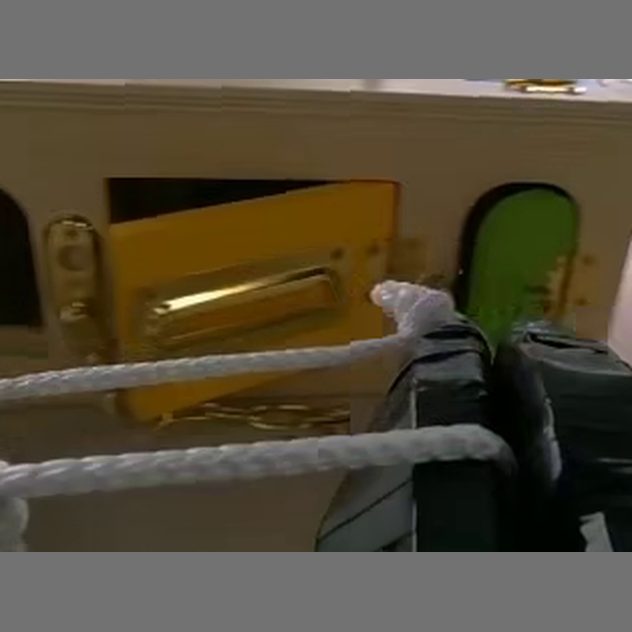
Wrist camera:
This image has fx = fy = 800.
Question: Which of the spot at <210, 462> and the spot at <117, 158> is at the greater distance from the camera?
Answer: the spot at <117, 158>

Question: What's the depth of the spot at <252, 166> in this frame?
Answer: 10.4 inches

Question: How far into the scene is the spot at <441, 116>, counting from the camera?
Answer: 10.3 inches

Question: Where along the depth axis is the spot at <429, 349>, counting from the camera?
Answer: 3.2 inches

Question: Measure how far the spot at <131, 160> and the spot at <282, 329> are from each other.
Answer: 3.0 inches

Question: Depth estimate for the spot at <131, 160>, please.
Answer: 10.2 inches

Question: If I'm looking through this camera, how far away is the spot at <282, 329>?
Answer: 11.2 inches

